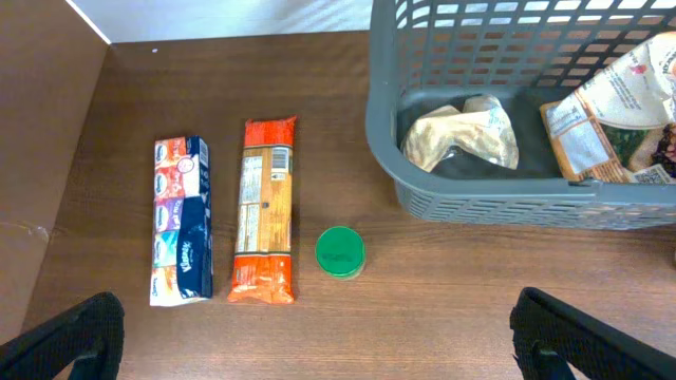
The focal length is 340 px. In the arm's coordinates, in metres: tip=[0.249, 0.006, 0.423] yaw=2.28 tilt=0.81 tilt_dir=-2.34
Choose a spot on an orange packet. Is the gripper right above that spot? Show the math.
Orange packet: pixel (264, 225)
Where the gripper would land: (364, 315)
Gap right in the picture ≈ -0.151 m
Gap up in the picture ≈ 0.130 m
Picture right, in the arm's axes = (cos(yaw), sin(yaw)) = (cos(2.28), sin(2.28)) = (-0.651, 0.759)
Picture up, in the arm's axes = (-sin(yaw), cos(yaw)) = (-0.759, -0.651)
Move = gap right · picture right + gap up · picture up = -0.151 · (-0.651, 0.759) + 0.130 · (-0.759, -0.651) = (0.000, -0.199) m
Target = tip + move = (0.249, 0.006) + (0.000, -0.199) = (0.249, -0.193) m
Length of the move = √(0.000² + (-0.199)²) = 0.199 m
Lined up (within 0.02 m)? 0.199 ≥ 0.02, so no
